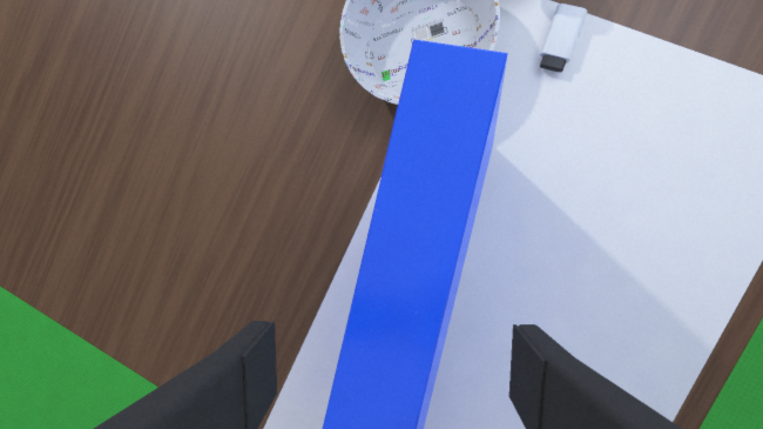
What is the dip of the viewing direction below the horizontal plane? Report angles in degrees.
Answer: approx. 77°
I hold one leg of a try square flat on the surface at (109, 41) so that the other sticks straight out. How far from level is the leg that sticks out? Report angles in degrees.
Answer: approx. 90°
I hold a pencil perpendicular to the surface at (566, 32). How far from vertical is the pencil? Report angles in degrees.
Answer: approx. 0°
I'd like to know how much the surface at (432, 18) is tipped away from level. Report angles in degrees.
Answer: approx. 0°
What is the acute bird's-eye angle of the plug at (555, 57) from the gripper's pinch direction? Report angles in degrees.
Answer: approx. 72°
